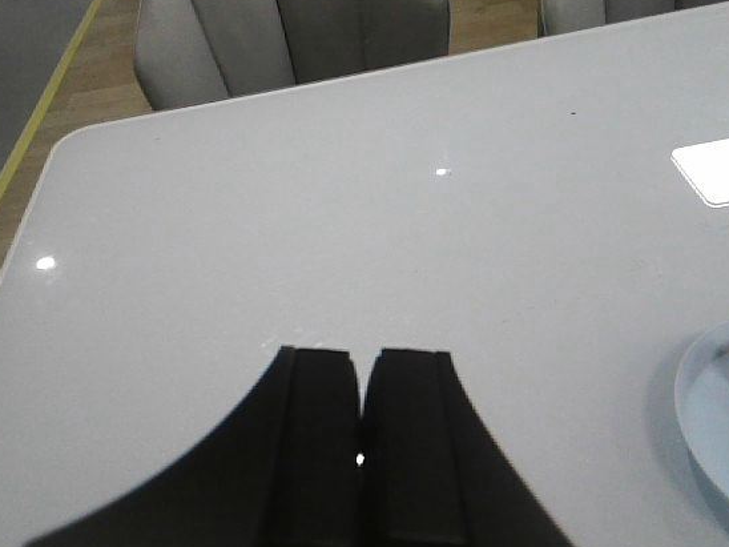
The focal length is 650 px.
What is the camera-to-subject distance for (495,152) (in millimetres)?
682

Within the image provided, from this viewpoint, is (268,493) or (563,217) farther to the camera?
(563,217)

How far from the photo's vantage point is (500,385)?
1.596ft

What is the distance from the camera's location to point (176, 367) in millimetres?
547

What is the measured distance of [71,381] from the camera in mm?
554

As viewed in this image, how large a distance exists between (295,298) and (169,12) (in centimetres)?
60.9

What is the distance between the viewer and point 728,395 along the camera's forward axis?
449 millimetres

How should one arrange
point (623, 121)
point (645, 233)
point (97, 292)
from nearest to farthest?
point (645, 233)
point (97, 292)
point (623, 121)

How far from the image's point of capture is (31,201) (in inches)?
29.46

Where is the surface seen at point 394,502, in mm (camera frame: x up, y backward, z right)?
(-27, -79, 4)

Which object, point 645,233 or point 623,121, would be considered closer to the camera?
point 645,233

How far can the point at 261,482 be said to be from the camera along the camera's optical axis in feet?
0.253

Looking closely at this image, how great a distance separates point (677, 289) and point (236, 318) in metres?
0.366

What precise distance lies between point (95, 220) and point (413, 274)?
363 mm

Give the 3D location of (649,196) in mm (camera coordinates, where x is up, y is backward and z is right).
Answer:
(71, -601, 262)

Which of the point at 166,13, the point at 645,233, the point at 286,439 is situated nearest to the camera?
the point at 286,439

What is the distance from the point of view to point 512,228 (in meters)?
0.600

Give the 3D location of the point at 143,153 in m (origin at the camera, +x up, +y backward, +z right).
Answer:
(0.145, -0.787, -0.267)

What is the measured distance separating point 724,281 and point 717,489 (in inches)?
7.29

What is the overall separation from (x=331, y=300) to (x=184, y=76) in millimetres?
580

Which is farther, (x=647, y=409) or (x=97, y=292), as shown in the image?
(x=97, y=292)

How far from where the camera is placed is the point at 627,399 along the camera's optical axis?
0.463 meters

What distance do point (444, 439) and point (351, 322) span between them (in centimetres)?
46.0
